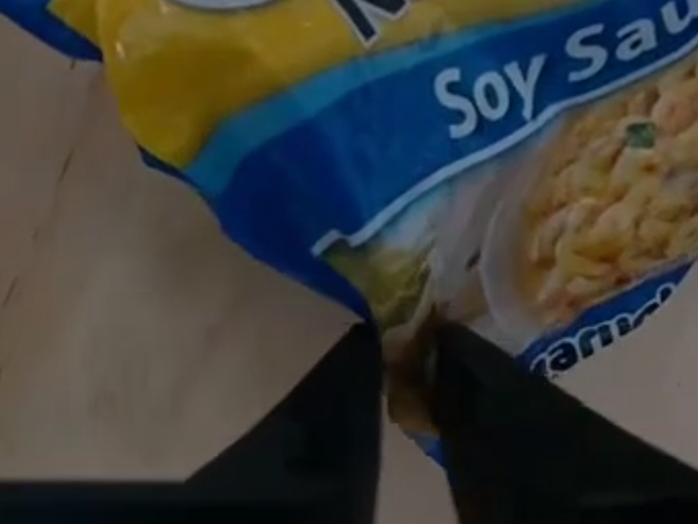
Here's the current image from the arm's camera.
Please report the distance between the lens and the spot at pixel column 368, row 455. Answer in cm. Use a full sentence.
=> From the lens, the spot at pixel column 368, row 455 is about 7.6 centimeters away.
Please report the distance between the lens and the spot at pixel column 425, row 372. Answer in cm. Use a full sentence.
=> From the lens, the spot at pixel column 425, row 372 is about 10.1 centimeters away.
Please report the distance between the lens and the spot at pixel column 212, row 9. Answer in cm. Use a full sentence.
=> From the lens, the spot at pixel column 212, row 9 is about 8.1 centimeters away.
